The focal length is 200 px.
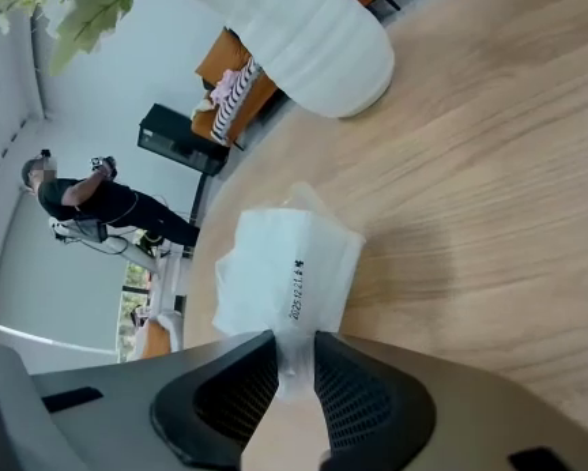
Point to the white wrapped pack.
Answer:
[286,255]

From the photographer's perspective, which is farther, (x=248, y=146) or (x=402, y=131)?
(x=248, y=146)

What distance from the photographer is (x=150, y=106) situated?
73.45 inches

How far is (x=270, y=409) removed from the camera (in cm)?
16.8

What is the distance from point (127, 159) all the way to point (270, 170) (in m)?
3.14

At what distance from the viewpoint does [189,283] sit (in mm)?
473

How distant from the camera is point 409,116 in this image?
0.13 metres

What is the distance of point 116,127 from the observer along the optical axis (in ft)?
6.67

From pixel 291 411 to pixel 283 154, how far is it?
0.929ft

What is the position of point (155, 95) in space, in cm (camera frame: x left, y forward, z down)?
(152.4, 174.8, -152.4)

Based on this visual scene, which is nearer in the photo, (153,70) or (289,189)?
(289,189)

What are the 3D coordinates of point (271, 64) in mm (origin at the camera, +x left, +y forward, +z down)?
(18, 132, -133)

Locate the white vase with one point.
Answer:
[281, 15]

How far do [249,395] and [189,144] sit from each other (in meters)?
2.57

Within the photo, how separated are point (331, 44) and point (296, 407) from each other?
0.28 meters

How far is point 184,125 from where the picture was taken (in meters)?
2.06

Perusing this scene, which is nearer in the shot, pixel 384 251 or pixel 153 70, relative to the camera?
pixel 384 251

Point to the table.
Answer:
(566, 193)

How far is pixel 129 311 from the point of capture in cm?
217.8

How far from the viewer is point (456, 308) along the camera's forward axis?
3.39 inches
